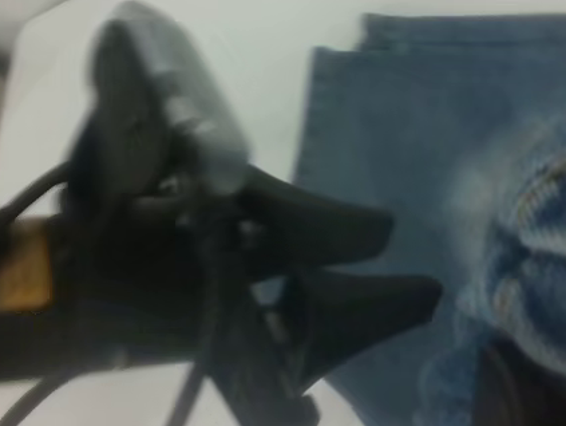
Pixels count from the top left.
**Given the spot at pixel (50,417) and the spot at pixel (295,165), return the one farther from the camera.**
The spot at pixel (50,417).

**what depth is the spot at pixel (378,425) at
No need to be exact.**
0.41 m.

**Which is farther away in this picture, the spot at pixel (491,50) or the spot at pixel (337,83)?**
The spot at pixel (337,83).

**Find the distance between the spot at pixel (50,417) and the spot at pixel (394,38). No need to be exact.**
0.43 m.

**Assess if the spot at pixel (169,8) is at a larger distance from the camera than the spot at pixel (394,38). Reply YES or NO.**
YES.

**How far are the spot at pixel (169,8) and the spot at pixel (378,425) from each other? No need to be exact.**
0.39 m.

